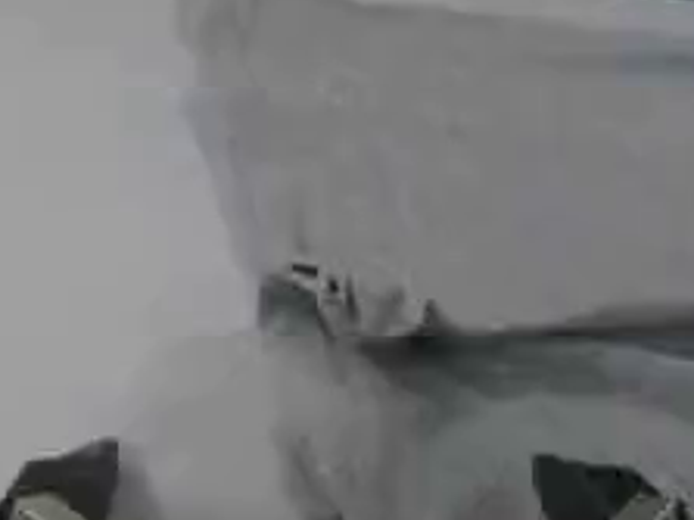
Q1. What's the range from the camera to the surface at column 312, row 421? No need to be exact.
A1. 0.26 m.

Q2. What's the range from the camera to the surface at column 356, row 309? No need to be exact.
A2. 0.29 m.

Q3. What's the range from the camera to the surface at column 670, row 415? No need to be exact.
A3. 0.28 m.

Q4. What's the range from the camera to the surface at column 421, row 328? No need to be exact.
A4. 0.29 m.

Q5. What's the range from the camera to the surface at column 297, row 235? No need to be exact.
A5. 0.33 m.

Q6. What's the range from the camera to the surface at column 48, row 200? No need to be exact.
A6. 0.32 m.

